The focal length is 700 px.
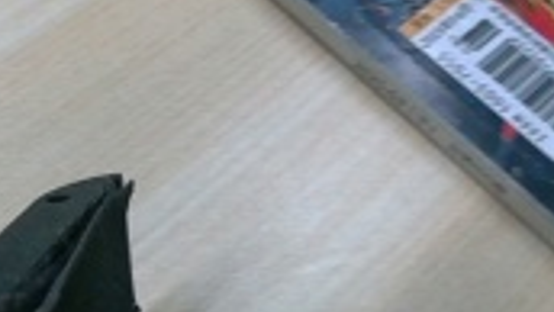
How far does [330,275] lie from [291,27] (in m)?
0.054

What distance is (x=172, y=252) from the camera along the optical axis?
124 mm

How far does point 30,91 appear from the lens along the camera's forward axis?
140mm

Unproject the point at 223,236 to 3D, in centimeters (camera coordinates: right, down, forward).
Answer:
(-0.9, 1.4, 12.5)

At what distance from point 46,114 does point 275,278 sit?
55 millimetres

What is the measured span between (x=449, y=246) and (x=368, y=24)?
0.045 m

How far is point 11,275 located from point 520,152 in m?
0.087

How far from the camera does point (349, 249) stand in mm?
123

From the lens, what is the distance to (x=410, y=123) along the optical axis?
0.440 feet

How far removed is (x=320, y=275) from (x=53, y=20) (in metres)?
0.077

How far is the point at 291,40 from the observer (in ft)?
0.473

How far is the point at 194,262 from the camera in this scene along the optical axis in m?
0.123

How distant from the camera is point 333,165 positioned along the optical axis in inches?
5.15

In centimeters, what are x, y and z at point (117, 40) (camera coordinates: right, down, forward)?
(-3.2, -2.4, 14.5)

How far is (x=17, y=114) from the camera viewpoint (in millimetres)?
137

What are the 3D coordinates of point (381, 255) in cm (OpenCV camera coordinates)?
(1.9, 1.8, 12.2)

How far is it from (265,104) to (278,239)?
0.028 meters

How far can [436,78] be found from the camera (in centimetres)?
12.8
